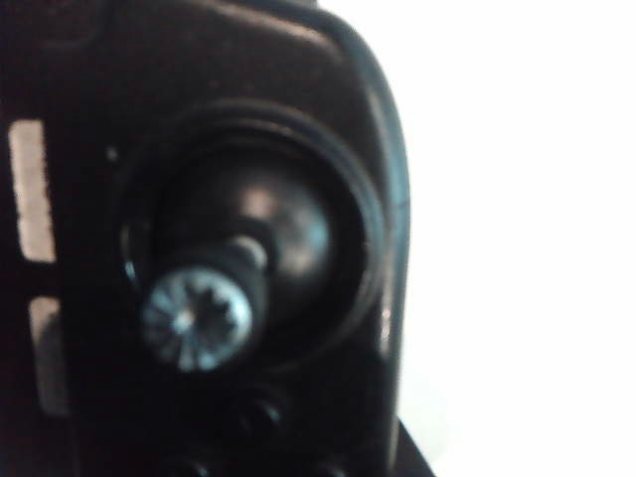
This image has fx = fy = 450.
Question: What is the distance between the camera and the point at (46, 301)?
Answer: 0.07 m.

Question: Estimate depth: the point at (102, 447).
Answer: 0.07 m.

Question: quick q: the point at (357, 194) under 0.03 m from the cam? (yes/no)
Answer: No.

